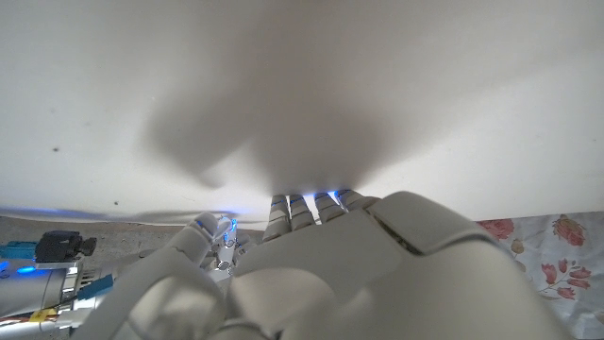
sensor-to-surface at 544,285 distance (millimeters): 383
the surface at 541,284 depth (from camera) (millimeters): 386
range to the surface at 517,226 (millimeters): 429
camera depth of the surface at 524,263 (millimeters): 408
dist the surface at 524,263 to the surface at 528,269 (millimeters): 11
camera-to-surface at 548,270 distance (millimeters): 384
